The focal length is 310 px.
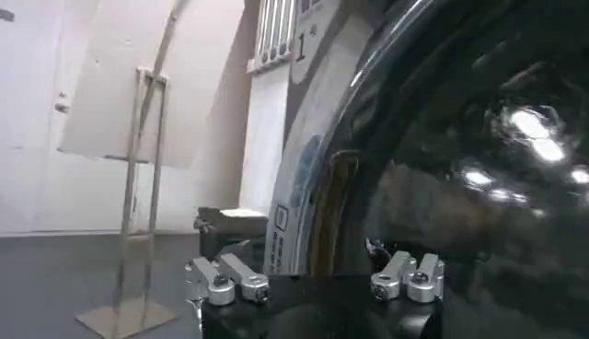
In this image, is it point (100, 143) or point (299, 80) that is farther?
point (100, 143)

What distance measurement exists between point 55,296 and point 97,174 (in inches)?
65.56

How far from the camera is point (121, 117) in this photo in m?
1.300

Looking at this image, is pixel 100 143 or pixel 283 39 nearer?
pixel 100 143

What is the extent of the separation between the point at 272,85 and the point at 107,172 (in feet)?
6.016

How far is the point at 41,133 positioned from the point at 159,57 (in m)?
1.939

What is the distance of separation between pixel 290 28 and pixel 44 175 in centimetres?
239.1

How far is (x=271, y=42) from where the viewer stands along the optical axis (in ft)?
7.667

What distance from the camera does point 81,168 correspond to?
8.963 ft

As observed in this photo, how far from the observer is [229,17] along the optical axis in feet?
5.429

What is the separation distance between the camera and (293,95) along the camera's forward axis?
38.6 centimetres

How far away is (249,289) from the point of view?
0.136 metres

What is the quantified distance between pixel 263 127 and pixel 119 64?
1087 mm

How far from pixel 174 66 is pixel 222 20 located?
15.56 inches

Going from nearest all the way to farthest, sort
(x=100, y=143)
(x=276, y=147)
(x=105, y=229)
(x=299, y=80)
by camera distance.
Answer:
(x=299, y=80)
(x=100, y=143)
(x=276, y=147)
(x=105, y=229)

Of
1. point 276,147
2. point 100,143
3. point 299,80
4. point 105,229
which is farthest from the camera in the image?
point 105,229

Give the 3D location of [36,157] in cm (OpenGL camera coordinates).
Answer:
(-220.3, 15.4, -253.7)

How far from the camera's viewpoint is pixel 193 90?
1.561m

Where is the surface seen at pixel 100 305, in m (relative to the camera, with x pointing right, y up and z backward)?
(-0.893, -0.587, -1.365)

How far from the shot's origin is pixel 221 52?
165.6 cm

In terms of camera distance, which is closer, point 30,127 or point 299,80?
point 299,80

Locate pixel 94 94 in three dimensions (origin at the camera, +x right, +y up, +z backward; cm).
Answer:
(-81.7, 32.4, -120.9)

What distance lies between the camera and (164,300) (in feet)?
4.867
